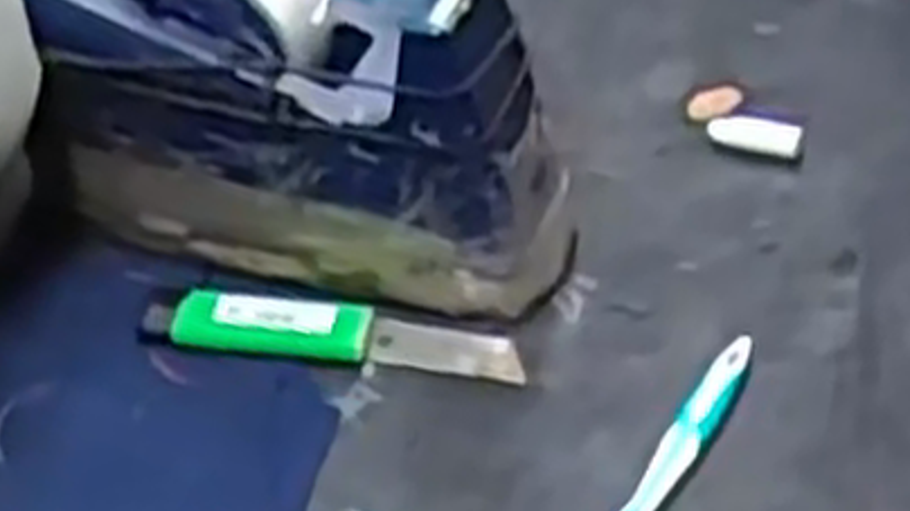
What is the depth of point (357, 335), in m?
0.59
